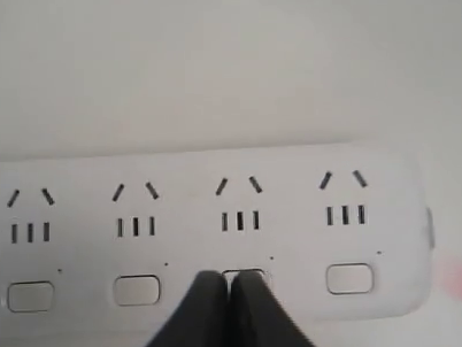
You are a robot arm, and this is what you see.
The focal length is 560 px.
Suppose the image is rotated so its left edge becomes the top edge. Would the power strip be below or above the switch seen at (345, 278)?
above
To wedge a folded napkin into the gap between the power strip and the switch, which side of the power strip should it go against, from the camera's view: left or right?
right
